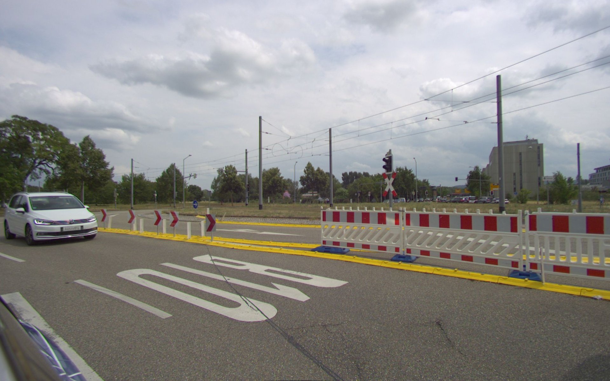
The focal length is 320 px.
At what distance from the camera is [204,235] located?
33.1 ft

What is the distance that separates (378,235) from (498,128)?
15.5m

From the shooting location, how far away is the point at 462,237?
9.01 metres

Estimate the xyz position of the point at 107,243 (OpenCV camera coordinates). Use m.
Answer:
(-5.56, 1.53, 9.14)

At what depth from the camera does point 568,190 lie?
60447mm

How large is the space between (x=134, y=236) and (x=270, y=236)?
15.7 feet

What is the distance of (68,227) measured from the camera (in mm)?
10252

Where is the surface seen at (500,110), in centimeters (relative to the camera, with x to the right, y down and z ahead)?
(1269, -485, 2006)

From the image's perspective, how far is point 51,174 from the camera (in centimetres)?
4887

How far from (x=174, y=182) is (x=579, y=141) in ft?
196

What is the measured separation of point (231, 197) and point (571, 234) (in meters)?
66.8

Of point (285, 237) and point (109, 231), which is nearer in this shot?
point (285, 237)

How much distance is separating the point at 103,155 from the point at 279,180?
3645cm

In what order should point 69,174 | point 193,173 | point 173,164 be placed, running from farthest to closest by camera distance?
point 173,164
point 193,173
point 69,174

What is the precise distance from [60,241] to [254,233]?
5.91m

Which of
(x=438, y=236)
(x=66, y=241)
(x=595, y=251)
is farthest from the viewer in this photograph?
(x=66, y=241)

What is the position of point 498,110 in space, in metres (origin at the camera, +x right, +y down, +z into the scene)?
(12.57, -4.85, 20.15)

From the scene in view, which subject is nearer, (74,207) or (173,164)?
(74,207)

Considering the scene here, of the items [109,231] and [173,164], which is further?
[173,164]

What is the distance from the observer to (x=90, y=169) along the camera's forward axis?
4798 cm

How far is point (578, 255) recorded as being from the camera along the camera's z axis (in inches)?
242

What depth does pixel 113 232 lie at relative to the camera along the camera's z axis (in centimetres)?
1212

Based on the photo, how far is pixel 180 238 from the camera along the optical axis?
10033 mm
